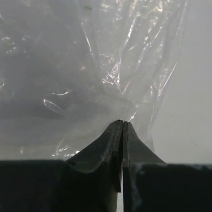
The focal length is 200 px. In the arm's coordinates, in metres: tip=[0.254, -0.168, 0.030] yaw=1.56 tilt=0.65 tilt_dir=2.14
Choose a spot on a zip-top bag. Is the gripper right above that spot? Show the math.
Zip-top bag: at (46, 58)
Going straight down, the gripper lands at: (109, 110)
Error right in the image ≈ -0.040 m
Error up in the image ≈ 0.052 m
Image right, in the arm's axes = (cos(yaw), sin(yaw)) = (cos(1.56), sin(1.56)) = (0.011, 1.000)
Image up, in the arm's axes = (-sin(yaw), cos(yaw)) = (-1.000, 0.011)
Move = error right × image right + error up × image up = -0.040 × (0.011, 1.000) + 0.052 × (-1.000, 0.011) = (-0.052, -0.039) m
Target = tip + move = (0.254, -0.168) + (-0.052, -0.039) = (0.202, -0.207) m
Length of the move = √((-0.052)² + (-0.039)²) = 0.065 m
Lined up (within 0.02 m)? 0.065 ≥ 0.02, so no
